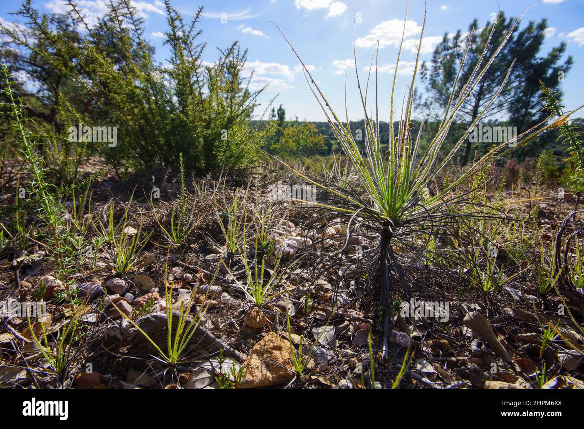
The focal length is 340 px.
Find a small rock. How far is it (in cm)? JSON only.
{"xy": [268, 363], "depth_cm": 44.1}
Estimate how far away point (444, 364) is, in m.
0.46
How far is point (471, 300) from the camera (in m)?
0.54
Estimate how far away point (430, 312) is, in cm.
50.3
